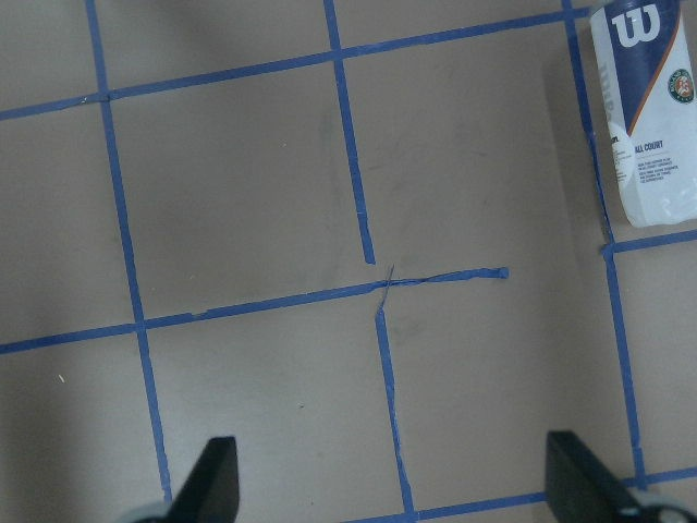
- the depth at the spot at pixel column 496, row 171 in cm? Round it.
- The spot at pixel column 496, row 171 sits 51 cm from the camera.
- What's the depth of the spot at pixel column 66, row 361 in this frame in cm? Round it.
- From the viewpoint of this photo, the spot at pixel column 66, row 361 is 52 cm away.
- how far away is the spot at pixel column 472, row 450 from the camera in this shot
[cm] Round it.
- From where the picture was taken, the spot at pixel column 472, row 450 is about 51 cm away.
- Tell me the distance from the viewpoint to the spot at pixel column 639, row 239. [cm] Round it.
- The spot at pixel column 639, row 239 has a depth from the camera of 51 cm.
- Could you estimate how far the spot at pixel column 573, row 175 is from the camera in cm? Round it.
- The camera is separated from the spot at pixel column 573, row 175 by 51 cm.
- What is the depth value of the spot at pixel column 549, row 307 in cm? Round it.
- Seen from the camera, the spot at pixel column 549, row 307 lies at a depth of 51 cm.
- Report the depth value at the spot at pixel column 577, row 387. [cm] Round it.
- From the viewpoint of this photo, the spot at pixel column 577, row 387 is 51 cm away.
